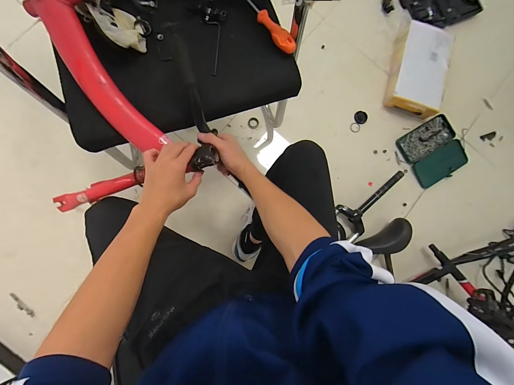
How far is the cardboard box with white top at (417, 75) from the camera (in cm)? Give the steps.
Opposite edges: (427, 23), (410, 112)
Physical span ≈ 36.5 cm
Apparent span = √((427 − 410)² + (112 − 23)²) = 91 px
Focal length ≈ 240 px
Depth = focal length × physical span ÷ apparent span = 240 × 36.5 ÷ 91 = 96.3 cm
